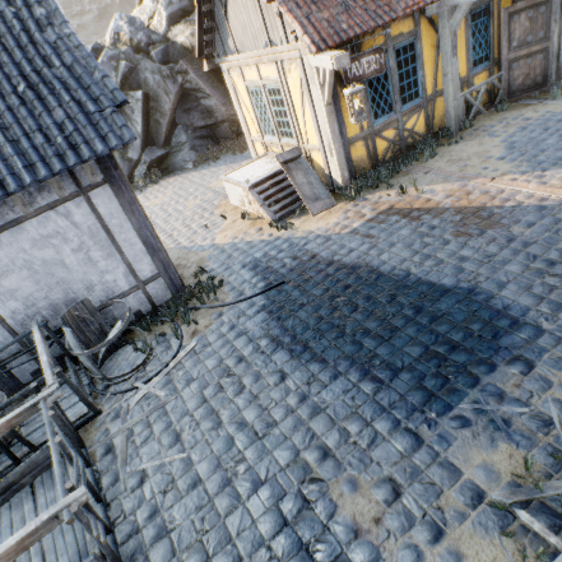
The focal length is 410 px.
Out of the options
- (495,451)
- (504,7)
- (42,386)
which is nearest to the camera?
(495,451)

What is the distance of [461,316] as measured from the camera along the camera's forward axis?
17.0ft

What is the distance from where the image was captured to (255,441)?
15.2ft

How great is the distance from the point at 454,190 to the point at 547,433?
5.27 metres

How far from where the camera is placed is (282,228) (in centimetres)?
870

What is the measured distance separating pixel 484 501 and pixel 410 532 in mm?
682

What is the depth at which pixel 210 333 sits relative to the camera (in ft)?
21.4

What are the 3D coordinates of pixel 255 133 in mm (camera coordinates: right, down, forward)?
(-691, -4054, 11234)

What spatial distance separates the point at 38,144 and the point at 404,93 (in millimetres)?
7454

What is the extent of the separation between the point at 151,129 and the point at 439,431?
1460 cm

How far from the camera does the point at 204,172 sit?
550 inches

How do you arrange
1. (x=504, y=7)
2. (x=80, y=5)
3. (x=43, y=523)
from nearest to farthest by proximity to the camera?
(x=43, y=523) < (x=504, y=7) < (x=80, y=5)

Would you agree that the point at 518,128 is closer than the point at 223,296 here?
No

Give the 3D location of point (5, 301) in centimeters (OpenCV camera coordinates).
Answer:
(-411, 31, 617)

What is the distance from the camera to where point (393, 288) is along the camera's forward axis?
6.04 m

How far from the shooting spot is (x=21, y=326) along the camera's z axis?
21.0ft

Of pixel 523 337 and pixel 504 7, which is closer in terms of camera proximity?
pixel 523 337

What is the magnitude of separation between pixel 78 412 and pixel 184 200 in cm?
772

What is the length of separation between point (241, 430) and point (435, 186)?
6.14m

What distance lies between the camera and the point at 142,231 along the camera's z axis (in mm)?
6826

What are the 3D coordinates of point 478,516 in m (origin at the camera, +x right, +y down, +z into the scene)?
(1.65, 1.96, 3.35)

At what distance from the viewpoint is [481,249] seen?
6154 mm

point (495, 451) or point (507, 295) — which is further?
point (507, 295)
